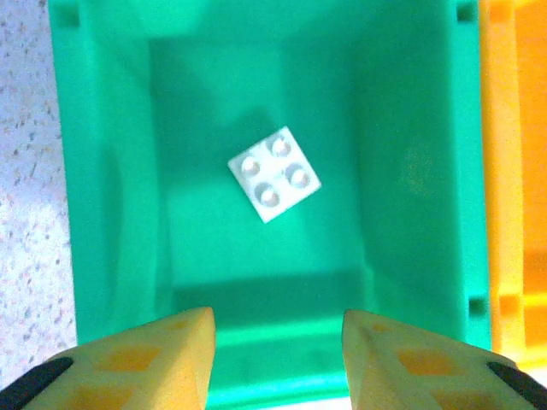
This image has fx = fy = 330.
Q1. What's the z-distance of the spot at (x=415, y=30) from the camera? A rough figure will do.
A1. 4 inches

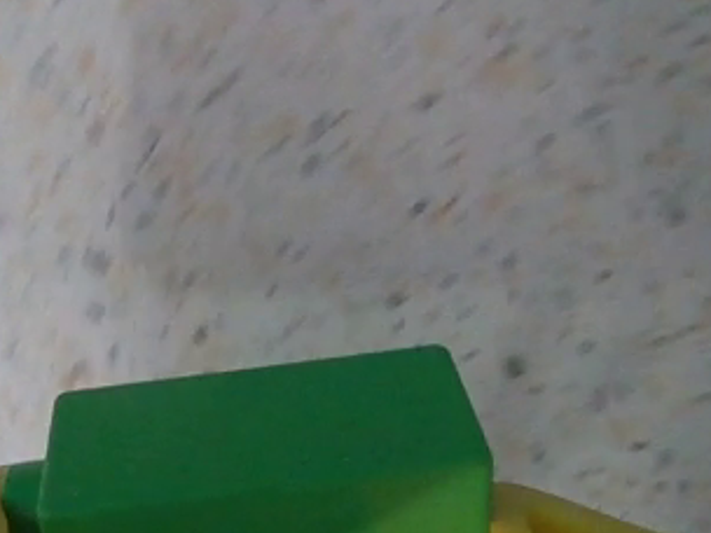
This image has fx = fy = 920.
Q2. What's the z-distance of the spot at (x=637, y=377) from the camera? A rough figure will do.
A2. 6 inches

